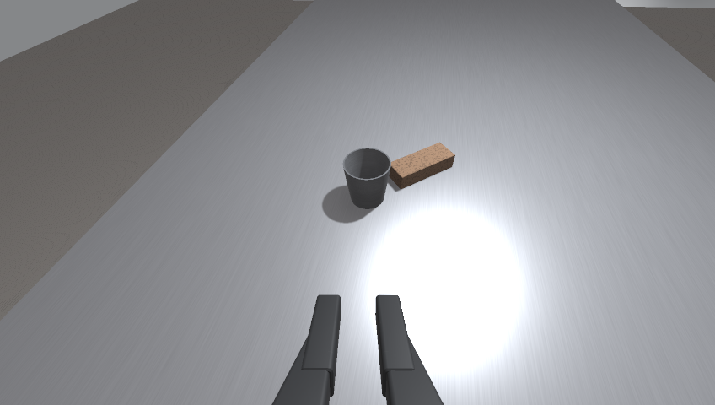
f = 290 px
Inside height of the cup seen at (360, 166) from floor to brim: 65 millimetres
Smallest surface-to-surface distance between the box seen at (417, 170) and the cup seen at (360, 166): 25 millimetres
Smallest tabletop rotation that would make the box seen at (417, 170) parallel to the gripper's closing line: 29 degrees
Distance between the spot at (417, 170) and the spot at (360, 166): 94 millimetres
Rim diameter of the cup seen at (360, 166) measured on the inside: 67 millimetres
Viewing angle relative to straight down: 41 degrees
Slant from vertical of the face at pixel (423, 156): 90 degrees
